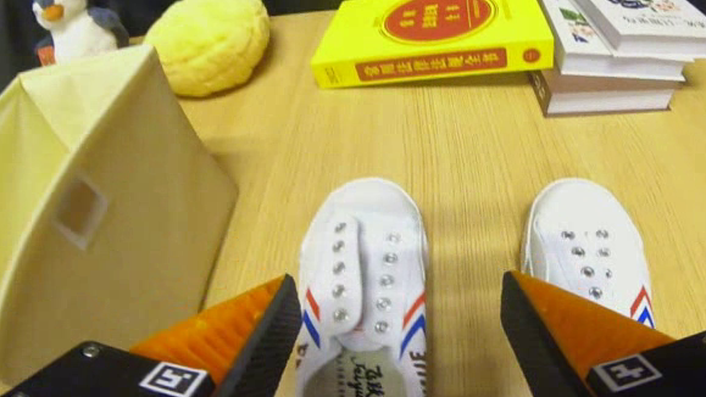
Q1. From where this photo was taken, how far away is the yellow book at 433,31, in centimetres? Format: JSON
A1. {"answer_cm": 36}

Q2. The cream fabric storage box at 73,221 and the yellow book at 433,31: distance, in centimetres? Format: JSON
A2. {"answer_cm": 36}

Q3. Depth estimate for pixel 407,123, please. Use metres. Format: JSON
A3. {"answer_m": 0.37}

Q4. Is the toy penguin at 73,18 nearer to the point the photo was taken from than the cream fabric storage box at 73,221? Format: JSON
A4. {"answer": false}

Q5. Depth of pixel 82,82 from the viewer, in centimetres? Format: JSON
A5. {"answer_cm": 25}

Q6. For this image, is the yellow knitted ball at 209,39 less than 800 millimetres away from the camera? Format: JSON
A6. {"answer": true}

